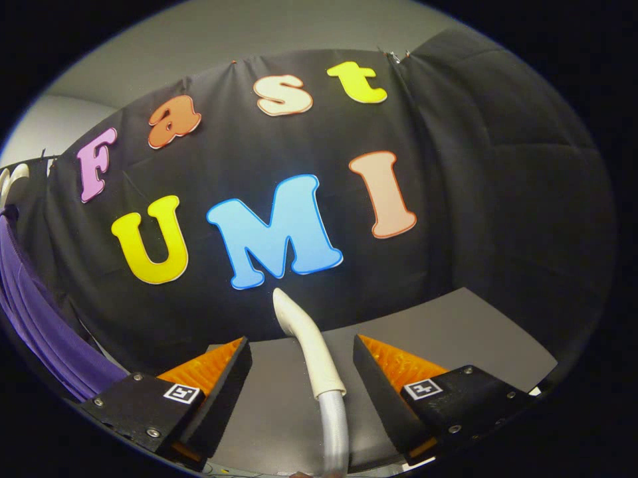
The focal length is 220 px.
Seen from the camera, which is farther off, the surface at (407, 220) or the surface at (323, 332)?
the surface at (407, 220)

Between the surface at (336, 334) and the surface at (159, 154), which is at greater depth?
the surface at (159, 154)

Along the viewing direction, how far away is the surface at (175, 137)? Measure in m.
about 0.526 m

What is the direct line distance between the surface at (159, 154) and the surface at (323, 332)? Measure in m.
about 0.754 m

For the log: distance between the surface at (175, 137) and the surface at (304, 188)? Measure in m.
about 0.482 m

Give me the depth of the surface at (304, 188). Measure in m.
about 0.614 m

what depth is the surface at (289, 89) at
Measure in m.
about 0.578 m

